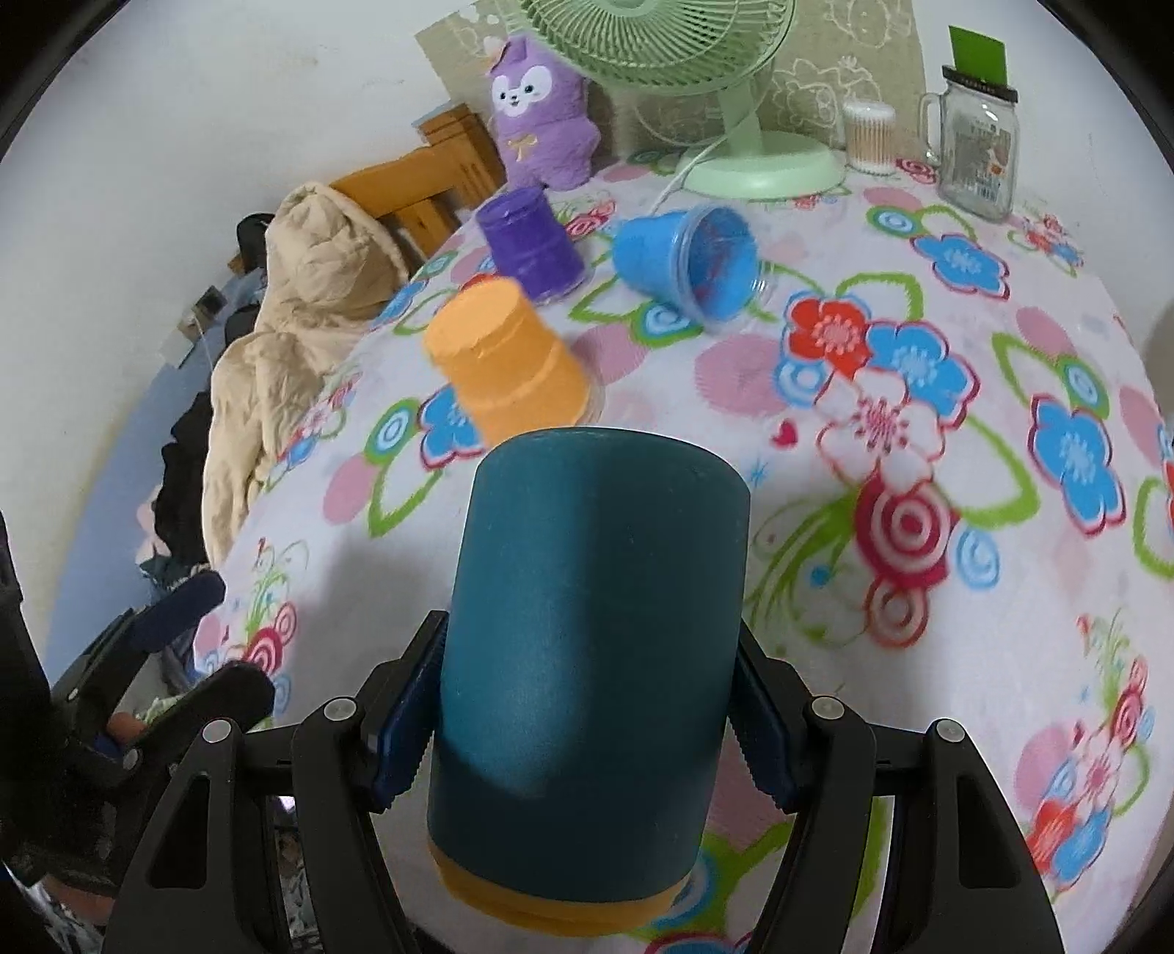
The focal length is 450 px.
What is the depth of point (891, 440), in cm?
17.5
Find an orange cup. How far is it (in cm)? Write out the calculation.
Pixel: (515, 379)
Edges: (457, 398), (554, 334)
Size in the image = √((554 − 457)² + (398 − 334)²) = 116 px
Actual size ≈ 5.7 cm
Depth = focal length × actual size / size in the image = 450 × 5.7 / 116 = 22.1 cm
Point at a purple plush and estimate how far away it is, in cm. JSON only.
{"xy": [548, 140], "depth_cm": 38.4}
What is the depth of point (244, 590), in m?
0.293
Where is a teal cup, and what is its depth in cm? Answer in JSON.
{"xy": [593, 641], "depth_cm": 7.3}
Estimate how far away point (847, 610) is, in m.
0.152
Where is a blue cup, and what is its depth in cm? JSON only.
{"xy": [658, 253], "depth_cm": 21.6}
